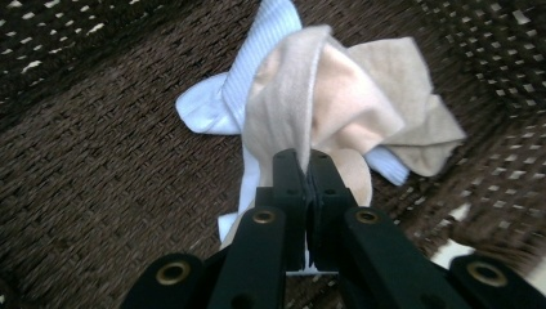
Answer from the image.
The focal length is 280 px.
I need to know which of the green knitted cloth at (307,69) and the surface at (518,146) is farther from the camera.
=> Not in this picture.
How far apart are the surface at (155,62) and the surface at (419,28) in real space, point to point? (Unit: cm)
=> 22.9 centimeters.
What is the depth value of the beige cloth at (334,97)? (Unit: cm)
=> 15.9 centimeters.
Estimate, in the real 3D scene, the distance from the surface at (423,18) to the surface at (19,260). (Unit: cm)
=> 36.5 centimeters.
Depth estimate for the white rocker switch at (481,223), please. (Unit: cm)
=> Not found.
